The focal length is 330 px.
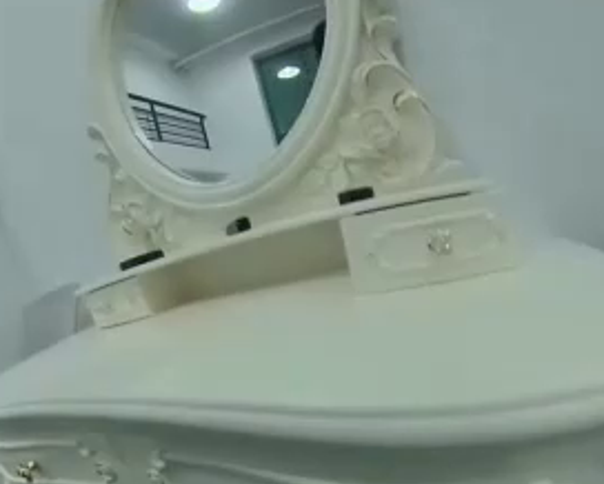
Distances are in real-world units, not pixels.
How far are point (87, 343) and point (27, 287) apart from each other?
75.9 cm

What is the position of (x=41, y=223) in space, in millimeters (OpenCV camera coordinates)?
(-781, -107, 914)

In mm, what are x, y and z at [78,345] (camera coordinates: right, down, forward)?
(-412, 162, 533)

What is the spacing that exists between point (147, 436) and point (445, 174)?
0.497 meters

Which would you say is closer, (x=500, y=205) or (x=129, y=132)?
(x=500, y=205)

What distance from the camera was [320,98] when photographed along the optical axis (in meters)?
0.533

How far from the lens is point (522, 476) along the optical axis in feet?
0.363

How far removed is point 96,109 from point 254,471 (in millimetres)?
785

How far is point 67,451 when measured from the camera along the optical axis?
281 millimetres

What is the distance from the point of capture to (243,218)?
514 mm

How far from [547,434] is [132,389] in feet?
0.900

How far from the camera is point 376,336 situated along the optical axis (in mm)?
214

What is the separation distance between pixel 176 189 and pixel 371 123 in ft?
1.211

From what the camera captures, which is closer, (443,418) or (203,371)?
(443,418)

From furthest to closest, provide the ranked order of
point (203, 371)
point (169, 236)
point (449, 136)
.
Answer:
point (169, 236) > point (449, 136) > point (203, 371)

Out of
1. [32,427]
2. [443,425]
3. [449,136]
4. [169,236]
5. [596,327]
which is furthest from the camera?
[169,236]

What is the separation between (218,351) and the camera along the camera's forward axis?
26.8 cm

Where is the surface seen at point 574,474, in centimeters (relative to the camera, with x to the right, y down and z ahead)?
(13.5, 10.2, 10.5)

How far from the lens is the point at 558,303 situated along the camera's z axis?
7.62 inches

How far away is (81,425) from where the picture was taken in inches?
9.72

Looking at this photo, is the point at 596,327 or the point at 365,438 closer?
the point at 365,438

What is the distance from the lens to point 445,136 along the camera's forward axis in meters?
0.497

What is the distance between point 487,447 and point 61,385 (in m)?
0.405
